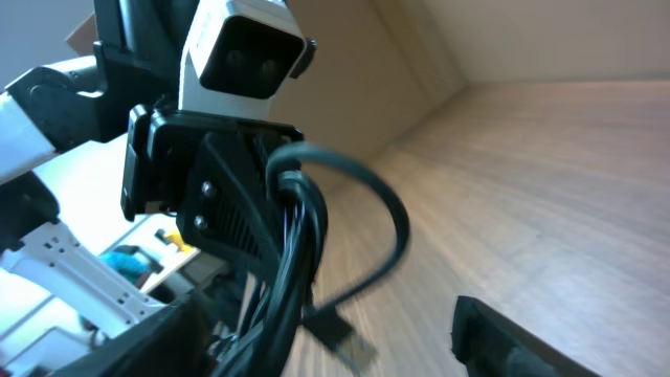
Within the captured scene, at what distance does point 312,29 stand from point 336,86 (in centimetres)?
15.4

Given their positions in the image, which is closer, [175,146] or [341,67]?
[175,146]

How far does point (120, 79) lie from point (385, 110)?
0.775m

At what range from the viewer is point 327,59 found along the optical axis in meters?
0.896

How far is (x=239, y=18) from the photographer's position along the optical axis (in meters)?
0.143

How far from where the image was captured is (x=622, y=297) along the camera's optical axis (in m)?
0.285

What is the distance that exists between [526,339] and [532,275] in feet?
1.116

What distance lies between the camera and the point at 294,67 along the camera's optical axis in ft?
0.638

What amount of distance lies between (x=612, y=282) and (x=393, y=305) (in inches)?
9.52

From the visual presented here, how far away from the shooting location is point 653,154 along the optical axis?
374 millimetres

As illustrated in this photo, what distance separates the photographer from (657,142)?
1.255 ft

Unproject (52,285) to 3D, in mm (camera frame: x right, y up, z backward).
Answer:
(-319, -112, -385)

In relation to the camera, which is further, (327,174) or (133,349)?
(327,174)

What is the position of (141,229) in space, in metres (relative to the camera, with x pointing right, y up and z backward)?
(-1.296, -0.288, -2.306)

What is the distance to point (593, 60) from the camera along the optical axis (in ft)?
1.774

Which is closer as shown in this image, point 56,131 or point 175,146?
point 175,146

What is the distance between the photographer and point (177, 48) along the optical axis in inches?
8.41
